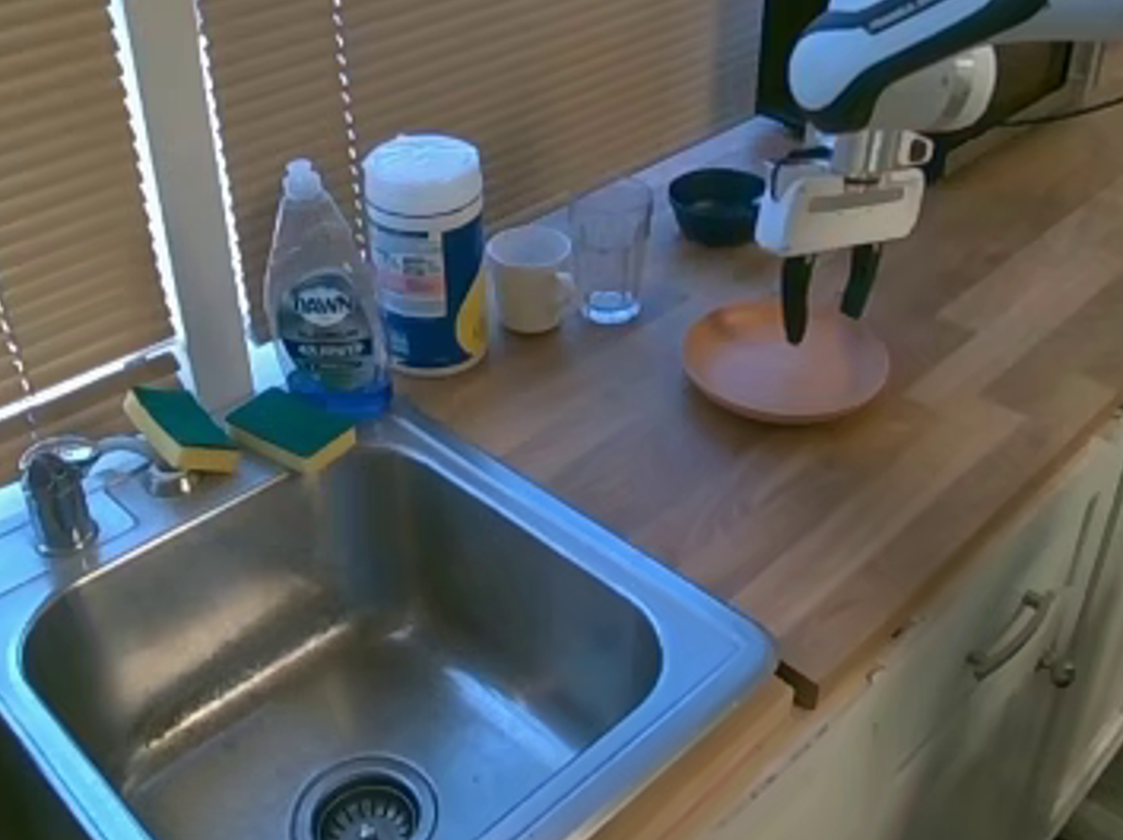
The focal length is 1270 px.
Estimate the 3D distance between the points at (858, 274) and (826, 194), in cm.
12.4
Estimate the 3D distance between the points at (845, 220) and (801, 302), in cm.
8.6
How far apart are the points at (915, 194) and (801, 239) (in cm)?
15.6
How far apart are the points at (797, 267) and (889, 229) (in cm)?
11.9
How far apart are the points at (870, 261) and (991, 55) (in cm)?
25.7
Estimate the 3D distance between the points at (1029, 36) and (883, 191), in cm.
32.3
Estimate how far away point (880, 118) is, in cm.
102.2
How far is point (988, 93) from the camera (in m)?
1.046
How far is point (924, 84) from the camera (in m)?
1.016
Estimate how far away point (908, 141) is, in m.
1.169
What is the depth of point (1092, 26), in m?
0.868
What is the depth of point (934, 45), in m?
0.923
